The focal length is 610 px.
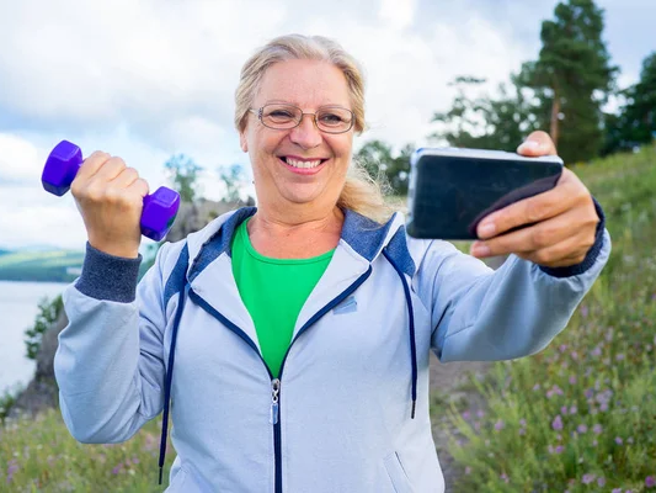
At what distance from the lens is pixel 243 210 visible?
2.63 metres

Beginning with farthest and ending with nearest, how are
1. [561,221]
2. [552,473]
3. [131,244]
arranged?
[552,473] → [131,244] → [561,221]

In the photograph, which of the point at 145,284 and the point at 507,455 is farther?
the point at 507,455

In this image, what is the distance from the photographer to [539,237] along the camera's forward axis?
131 cm

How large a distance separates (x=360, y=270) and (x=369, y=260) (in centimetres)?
5

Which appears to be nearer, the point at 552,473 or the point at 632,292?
the point at 552,473

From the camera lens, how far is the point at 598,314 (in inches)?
212

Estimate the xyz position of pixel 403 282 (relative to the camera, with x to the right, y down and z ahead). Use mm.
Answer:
(253, 122, 2065)

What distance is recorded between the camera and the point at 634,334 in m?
4.85

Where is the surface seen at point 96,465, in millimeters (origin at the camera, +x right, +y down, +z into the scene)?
(-1877, 1772, 4940)

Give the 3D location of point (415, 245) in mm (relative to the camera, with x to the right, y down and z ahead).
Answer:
(311, -2, 2177)

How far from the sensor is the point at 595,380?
4.38m

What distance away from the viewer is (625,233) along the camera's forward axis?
6.80 meters

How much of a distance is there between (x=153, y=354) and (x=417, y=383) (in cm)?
96

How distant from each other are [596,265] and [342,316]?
2.77 ft

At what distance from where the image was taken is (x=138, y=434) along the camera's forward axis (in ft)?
18.1

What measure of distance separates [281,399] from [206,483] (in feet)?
1.32

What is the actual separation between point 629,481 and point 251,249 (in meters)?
2.46

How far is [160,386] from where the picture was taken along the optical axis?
87.8 inches

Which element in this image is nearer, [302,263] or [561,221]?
[561,221]

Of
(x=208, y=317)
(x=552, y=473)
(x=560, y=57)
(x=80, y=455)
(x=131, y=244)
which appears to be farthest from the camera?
(x=560, y=57)

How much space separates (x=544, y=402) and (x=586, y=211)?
3.39 m

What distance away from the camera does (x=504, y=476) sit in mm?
3678
